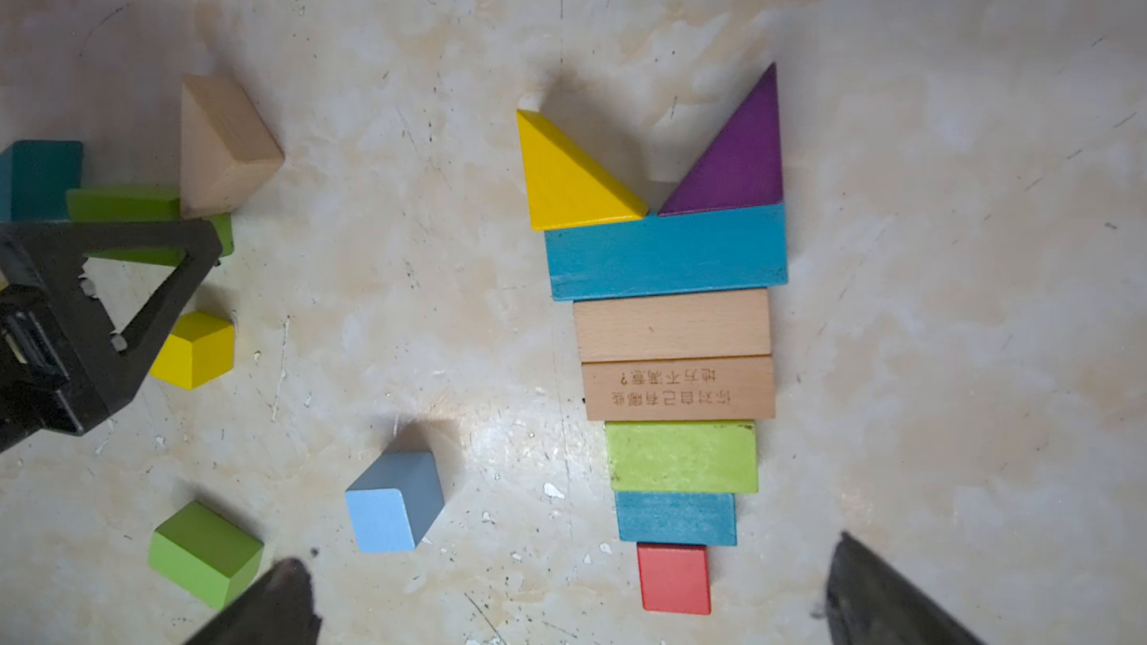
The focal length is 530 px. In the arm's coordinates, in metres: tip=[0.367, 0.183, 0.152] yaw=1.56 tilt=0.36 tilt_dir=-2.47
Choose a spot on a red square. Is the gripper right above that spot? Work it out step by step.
Red square: pixel (671, 566)
Spot straight below the gripper: (649, 358)
Error right in the image ~ 0.012 m
Error up in the image ~ -0.088 m
Image right, in the arm's axes = (cos(yaw), sin(yaw)) = (cos(1.56), sin(1.56)) = (0.011, 1.000)
Image up, in the arm's axes = (-sin(yaw), cos(yaw)) = (-1.000, 0.011)
Move = error right * image right + error up * image up = 0.012 * (0.011, 1.000) + (-0.088) * (-1.000, 0.011) = (0.088, 0.011) m
Goal = tip + move = (0.367, 0.183) + (0.088, 0.011) = (0.455, 0.194) m
Length of the move = sqrt(0.088**2 + 0.011**2) = 0.089 m
Lined up (within 0.02 m)? 0.089 >= 0.02, so no
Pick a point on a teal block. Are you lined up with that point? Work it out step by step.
Teal block: pixel (708, 249)
Spot straight below the gripper: (649, 358)
Error right in the image ~ 0.021 m
Error up in the image ~ 0.042 m
Image right, in the arm's axes = (cos(yaw), sin(yaw)) = (cos(1.56), sin(1.56)) = (0.011, 1.000)
Image up, in the arm's axes = (-sin(yaw), cos(yaw)) = (-1.000, 0.011)
Move = error right * image right + error up * image up = 0.021 * (0.011, 1.000) + 0.042 * (-1.000, 0.011) = (-0.042, 0.021) m
Goal = tip + move = (0.367, 0.183) + (-0.042, 0.021) = (0.325, 0.204) m
Length of the move = sqrt((-0.042)**2 + 0.021**2) = 0.047 m
Lined up (within 0.02 m)? 0.047 >= 0.02, so no
